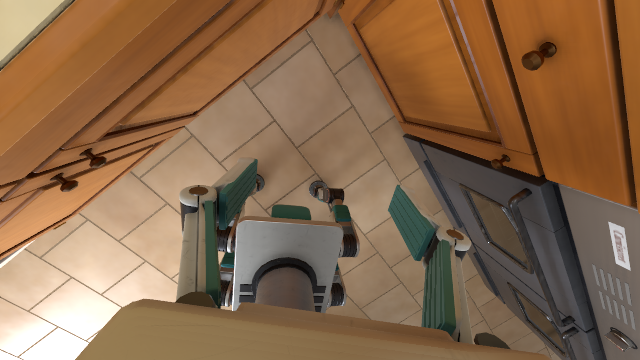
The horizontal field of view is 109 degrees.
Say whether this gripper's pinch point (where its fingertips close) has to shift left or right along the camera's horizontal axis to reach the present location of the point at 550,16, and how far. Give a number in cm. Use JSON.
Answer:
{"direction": "right", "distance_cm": 29.2}

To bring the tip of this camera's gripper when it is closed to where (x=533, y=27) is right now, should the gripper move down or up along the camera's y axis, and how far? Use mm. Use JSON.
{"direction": "up", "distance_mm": 222}

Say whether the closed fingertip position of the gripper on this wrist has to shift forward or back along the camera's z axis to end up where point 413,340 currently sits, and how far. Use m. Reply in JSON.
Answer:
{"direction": "back", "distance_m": 0.123}

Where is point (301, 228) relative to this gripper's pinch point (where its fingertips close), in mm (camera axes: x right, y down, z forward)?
(-56, 127, 477)

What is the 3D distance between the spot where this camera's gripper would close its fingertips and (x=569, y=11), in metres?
0.379

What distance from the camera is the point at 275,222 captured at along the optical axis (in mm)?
632

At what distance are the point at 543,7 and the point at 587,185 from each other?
0.313 metres

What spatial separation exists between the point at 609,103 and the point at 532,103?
10.3 cm

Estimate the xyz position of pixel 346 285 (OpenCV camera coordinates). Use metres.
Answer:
(0.170, 0.678, 1.486)

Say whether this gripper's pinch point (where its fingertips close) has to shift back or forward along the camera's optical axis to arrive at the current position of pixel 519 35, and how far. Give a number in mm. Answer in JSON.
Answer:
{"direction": "forward", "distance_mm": 174}

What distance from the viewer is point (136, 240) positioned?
1181mm

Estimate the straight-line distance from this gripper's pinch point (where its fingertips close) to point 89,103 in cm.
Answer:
32.8

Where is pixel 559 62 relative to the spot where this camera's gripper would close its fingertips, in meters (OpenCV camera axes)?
(0.329, -0.173, 0.150)

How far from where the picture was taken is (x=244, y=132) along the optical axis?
1070mm

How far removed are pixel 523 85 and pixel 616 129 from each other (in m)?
0.133

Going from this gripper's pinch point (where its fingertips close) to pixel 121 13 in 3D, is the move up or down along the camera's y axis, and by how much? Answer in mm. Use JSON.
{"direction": "up", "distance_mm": 127}

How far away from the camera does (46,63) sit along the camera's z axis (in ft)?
0.537

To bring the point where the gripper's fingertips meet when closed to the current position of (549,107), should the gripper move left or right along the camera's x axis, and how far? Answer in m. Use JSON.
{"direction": "right", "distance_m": 0.369}

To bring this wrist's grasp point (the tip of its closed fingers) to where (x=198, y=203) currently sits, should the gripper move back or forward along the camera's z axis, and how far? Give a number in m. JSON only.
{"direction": "back", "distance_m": 0.062}

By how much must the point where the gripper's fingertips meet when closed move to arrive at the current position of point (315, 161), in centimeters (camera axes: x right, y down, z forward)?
(-2.7, -10.2, 99.5)
